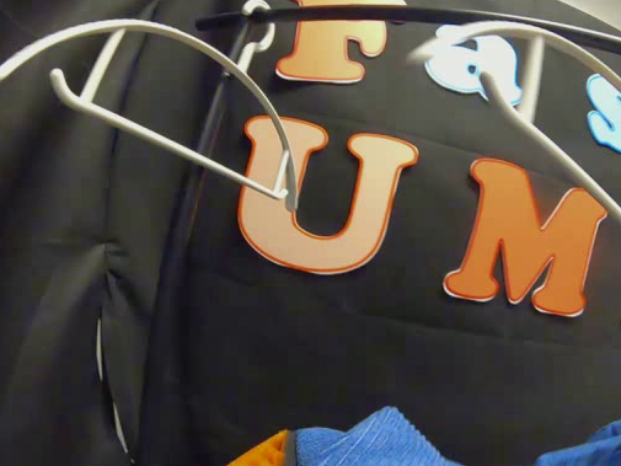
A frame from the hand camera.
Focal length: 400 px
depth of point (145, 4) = 70 cm
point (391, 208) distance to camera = 70 cm
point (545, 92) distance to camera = 70 cm
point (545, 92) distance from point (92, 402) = 123 cm
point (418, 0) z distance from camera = 76 cm
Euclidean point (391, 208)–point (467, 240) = 16 cm
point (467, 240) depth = 69 cm
